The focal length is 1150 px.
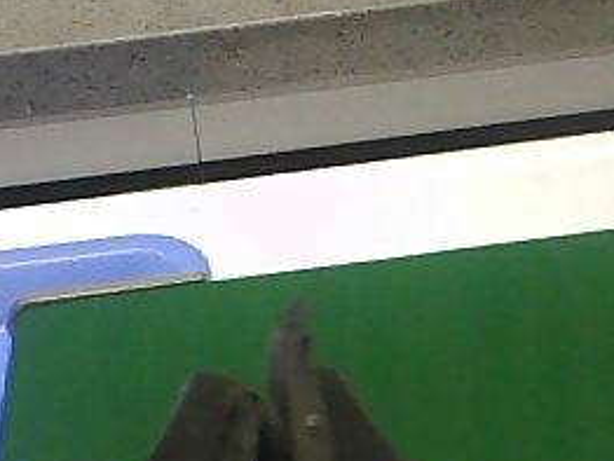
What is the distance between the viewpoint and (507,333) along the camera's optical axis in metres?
0.421

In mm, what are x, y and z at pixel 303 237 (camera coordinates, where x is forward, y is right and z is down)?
(590, -2, 4)

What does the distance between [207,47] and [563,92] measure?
200 mm

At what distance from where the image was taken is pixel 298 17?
0.587 meters

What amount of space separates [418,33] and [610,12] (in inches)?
3.94

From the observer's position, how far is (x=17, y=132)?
1.999ft

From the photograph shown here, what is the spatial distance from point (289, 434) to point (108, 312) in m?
0.351

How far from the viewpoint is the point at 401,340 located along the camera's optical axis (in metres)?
0.424

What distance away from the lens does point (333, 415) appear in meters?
0.104

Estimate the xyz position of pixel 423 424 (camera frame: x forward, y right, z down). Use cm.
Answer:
(39.0, 3.9, 6.5)

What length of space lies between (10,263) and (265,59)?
169 mm

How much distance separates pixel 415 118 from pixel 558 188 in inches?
3.42

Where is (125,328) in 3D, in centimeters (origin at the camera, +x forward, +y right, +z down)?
(43.8, -6.9, 3.8)

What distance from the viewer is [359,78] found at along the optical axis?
0.612 meters

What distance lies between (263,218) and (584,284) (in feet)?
0.690

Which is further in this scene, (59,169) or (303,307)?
(59,169)

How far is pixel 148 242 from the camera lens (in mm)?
542

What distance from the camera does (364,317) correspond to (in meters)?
0.434

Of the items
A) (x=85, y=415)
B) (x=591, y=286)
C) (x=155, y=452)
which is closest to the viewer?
(x=155, y=452)

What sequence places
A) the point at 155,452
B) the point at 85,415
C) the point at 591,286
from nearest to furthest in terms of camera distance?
1. the point at 155,452
2. the point at 85,415
3. the point at 591,286

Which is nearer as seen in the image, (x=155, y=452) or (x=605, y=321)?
(x=155, y=452)

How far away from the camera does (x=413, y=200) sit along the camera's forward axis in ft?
2.004

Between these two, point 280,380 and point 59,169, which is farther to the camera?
point 59,169
